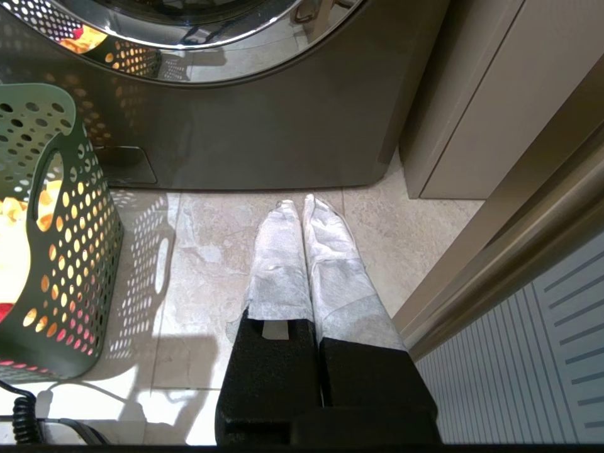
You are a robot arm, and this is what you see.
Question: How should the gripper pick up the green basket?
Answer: Grip it by the rim or handle opening and lift slowly.

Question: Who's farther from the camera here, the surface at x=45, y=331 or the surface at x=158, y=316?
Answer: the surface at x=158, y=316

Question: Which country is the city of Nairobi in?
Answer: Kenya

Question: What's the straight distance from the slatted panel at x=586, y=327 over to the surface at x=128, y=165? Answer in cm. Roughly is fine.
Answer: 73 centimeters

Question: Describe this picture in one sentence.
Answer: A gripper with two fingers wrapped in whitish tape or cloth points down at a beige tiled floor in front of a dark front-loading machine, with a green perforated basket on the left and a ribbed panel on the right.

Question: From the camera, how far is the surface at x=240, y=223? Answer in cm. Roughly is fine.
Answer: 80 centimeters

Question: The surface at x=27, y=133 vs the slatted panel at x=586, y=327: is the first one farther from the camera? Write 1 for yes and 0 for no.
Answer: 1

